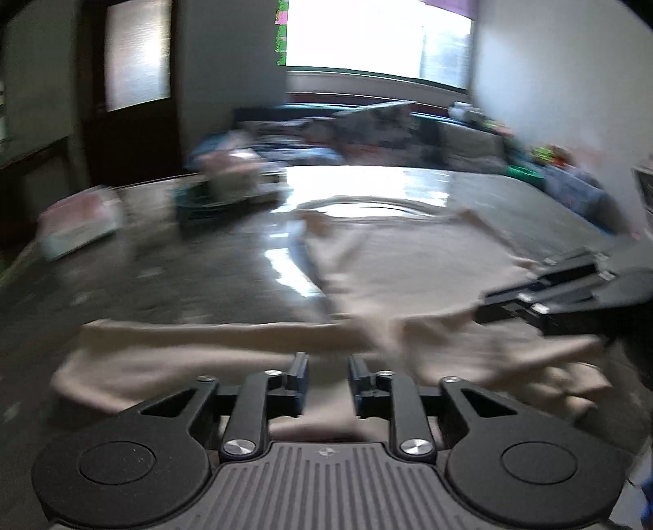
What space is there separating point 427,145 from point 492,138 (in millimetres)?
633

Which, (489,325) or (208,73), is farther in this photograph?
(208,73)

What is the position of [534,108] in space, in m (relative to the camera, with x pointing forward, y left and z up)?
(1.891, -1.857, 1.611)

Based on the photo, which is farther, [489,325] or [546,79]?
[546,79]

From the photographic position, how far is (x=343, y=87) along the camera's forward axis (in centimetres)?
233.8

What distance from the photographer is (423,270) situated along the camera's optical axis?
12.48 inches

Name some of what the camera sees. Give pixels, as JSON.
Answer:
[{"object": "small embossed emblem", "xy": [325, 451]}]

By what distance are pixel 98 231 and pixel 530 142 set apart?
3048 millimetres

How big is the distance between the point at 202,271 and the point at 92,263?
16.8 cm

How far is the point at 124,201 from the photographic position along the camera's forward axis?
45.8cm

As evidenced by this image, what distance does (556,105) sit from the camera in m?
1.631

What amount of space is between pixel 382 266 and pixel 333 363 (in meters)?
0.146

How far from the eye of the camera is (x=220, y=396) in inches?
3.48

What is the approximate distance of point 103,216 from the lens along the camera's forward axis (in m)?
0.334

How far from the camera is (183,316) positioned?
0.792 feet

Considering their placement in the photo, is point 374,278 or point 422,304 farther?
point 374,278

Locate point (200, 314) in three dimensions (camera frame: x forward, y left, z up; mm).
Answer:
(245, 110, -23)

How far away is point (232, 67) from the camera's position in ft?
5.207
